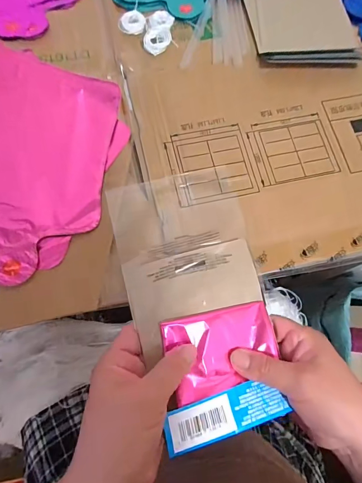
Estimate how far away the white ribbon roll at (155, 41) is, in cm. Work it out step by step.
Endpoints: (157, 27), (157, 55)
Actual size ≈ 3.2 cm
Apparent size = 55 - 27 = 28 px
Focal length ≈ 320 px
Depth = focal length · actual size / apparent size = 320 · 3.2 / 28 = 36.6 cm
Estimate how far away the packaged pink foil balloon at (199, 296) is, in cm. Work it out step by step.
Endpoints: (163, 179), (232, 436)
Actual size ≈ 22.7 cm
Apparent size = √((232 - 163)² + (436 - 179)²) = 266 px
Depth = focal length · actual size / apparent size = 320 · 22.7 / 266 = 27.3 cm
